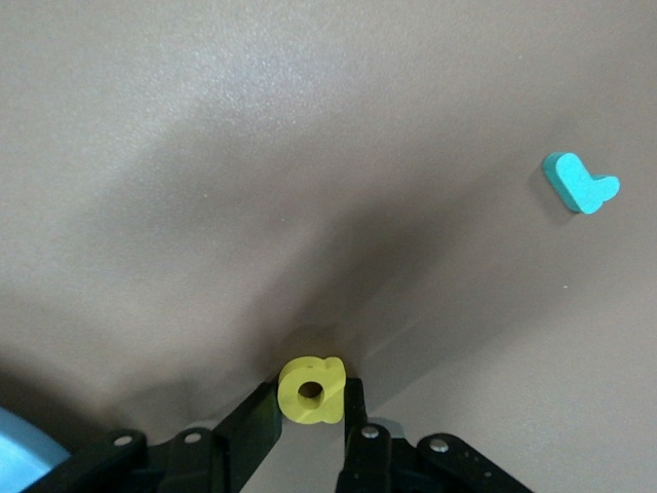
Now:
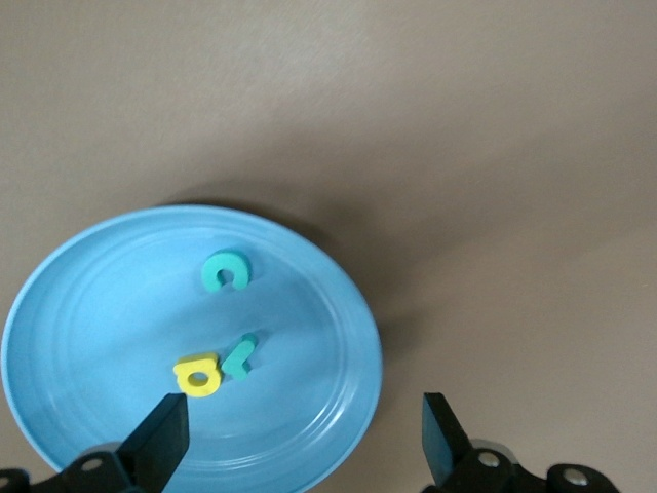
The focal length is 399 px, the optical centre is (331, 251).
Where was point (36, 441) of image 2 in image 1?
out of view
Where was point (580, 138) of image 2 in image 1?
[358, 83]
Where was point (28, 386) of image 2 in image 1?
out of view
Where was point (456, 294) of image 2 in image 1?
[248, 377]
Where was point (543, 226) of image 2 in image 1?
[352, 240]
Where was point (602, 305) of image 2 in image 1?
[503, 336]
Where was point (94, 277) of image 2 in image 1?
out of view
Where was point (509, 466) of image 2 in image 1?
on the gripper
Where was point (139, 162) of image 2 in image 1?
out of view
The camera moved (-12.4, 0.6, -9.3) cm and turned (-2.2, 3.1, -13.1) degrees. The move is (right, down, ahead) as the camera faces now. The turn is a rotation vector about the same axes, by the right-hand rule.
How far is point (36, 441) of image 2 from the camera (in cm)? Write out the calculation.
Same point in image 1: out of view, so can't triangulate
Depth ≈ 21.5 cm
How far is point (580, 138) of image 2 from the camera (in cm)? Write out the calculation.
Same point in image 1: (358, 83)
Lens distortion: small
Without the rotation = (358, 83) rotated by (2.2, -3.1, 13.1) degrees = (376, 74)
Parallax in x = 376 − 580 = -204 px
Pixels from centre = 376 − 331 = 45 px
Depth = (focal length × move right − pixels from centre × move ahead) ÷ parallax = (399 × (-12.4) − 45 × (-9.3)) ÷ (-204) = (-4947.6 − (-418.5)) ÷ (-204) = -4529.1 ÷ (-204) = 22.2 cm
